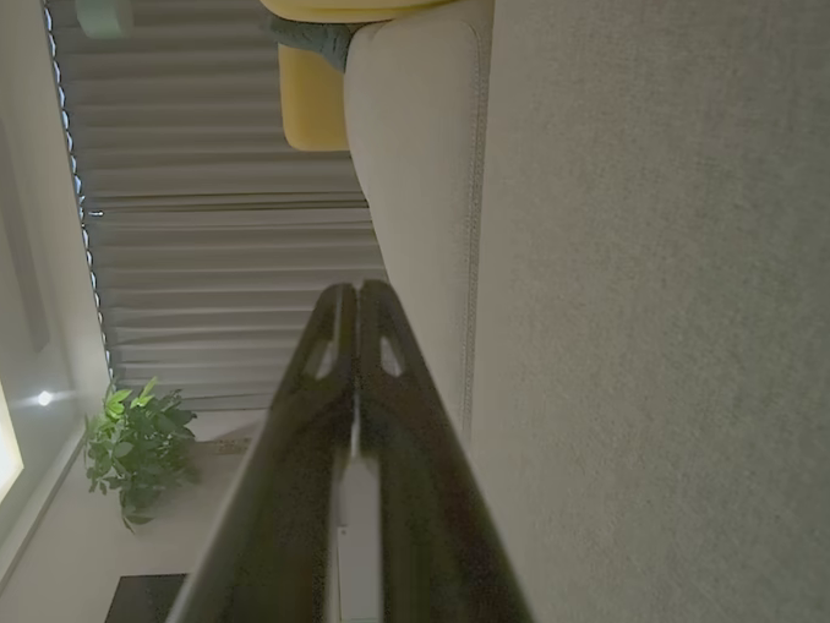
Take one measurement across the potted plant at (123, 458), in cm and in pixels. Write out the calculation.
Physical size: about 68.2 cm
Endpoints: (91, 485), (184, 409)
Apparent size = sqrt((184 - 91)^2 + (485 - 409)^2) = 120 px
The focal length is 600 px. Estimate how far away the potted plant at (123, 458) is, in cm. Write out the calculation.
Distance from the camera = focal length * physical size / apparent size = 600 * 68.2 / 120 = 341.0 cm
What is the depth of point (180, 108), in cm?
376.8
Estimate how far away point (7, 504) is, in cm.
343.1
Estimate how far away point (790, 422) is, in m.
0.149
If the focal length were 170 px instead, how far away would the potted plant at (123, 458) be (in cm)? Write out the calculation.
Distance from the camera = focal length * physical size / apparent size = 170 * 68.2 / 120 = 96.6 cm
